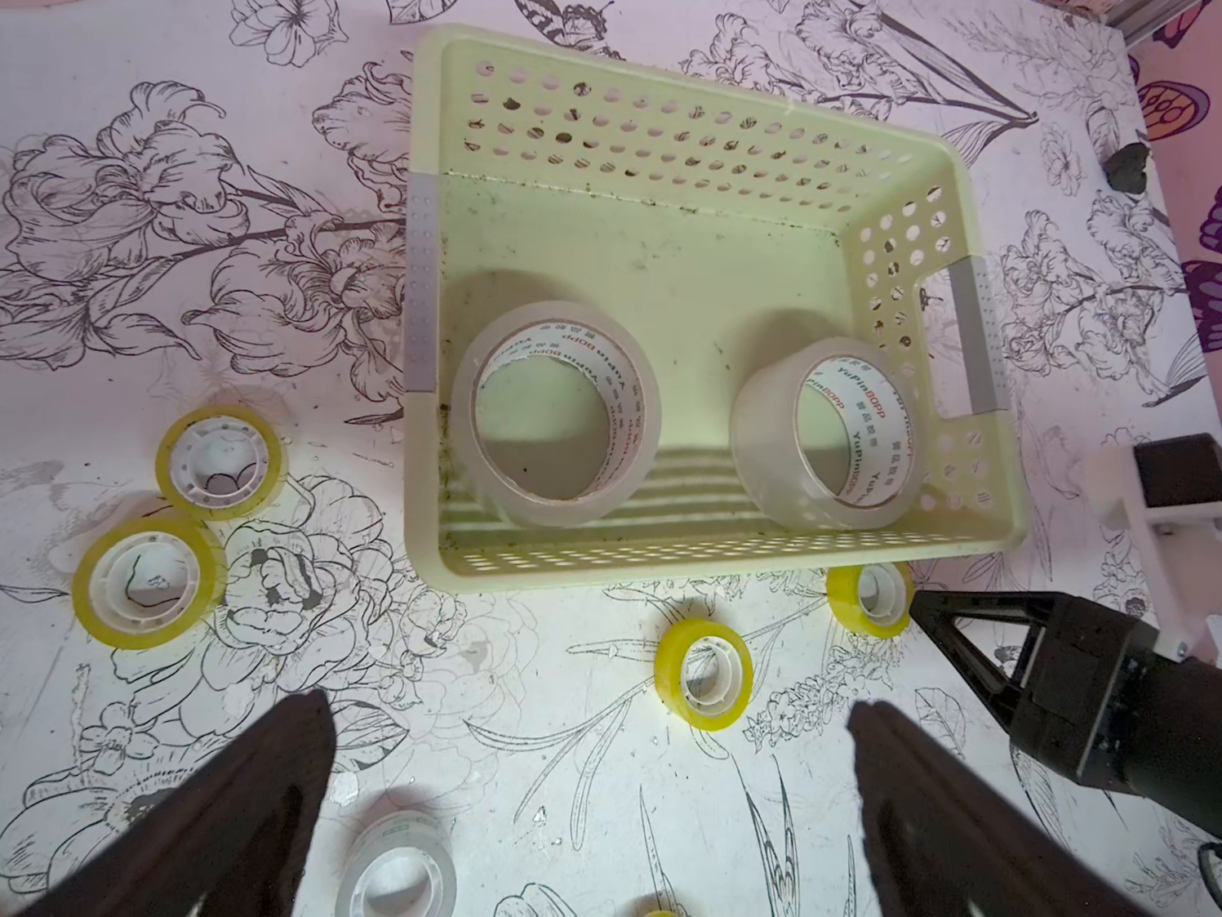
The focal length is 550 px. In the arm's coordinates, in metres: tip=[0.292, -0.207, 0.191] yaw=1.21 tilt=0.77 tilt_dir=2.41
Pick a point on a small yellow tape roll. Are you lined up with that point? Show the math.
Small yellow tape roll: pixel (711, 704)
Spot straight below the gripper: (462, 622)
Offset right in the picture ≈ 0.125 m
Offset up in the picture ≈ -0.040 m
Picture right, in the arm's axes = (cos(yaw), sin(yaw)) = (cos(1.21), sin(1.21)) = (0.353, 0.936)
Picture up, in the arm's axes = (-sin(yaw), cos(yaw)) = (-0.936, 0.353)
Move = offset right × picture right + offset up × picture up = 0.125 × (0.353, 0.936) + (-0.040) × (-0.936, 0.353) = (0.082, 0.103) m
Goal = tip + move = (0.292, -0.207) + (0.082, 0.103) = (0.374, -0.104) m
Distance to move = √(0.082² + 0.103²) = 0.132 m
Lined up (within 0.02 m)? 0.132 ≥ 0.02, so no
